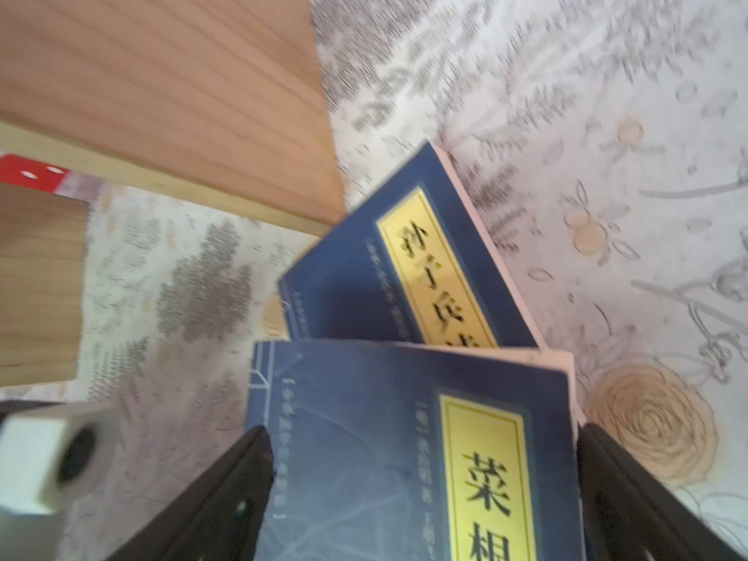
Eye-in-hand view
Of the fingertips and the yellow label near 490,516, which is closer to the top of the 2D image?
the fingertips
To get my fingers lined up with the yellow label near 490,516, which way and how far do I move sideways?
2.0 cm to the right
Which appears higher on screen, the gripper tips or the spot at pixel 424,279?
the spot at pixel 424,279
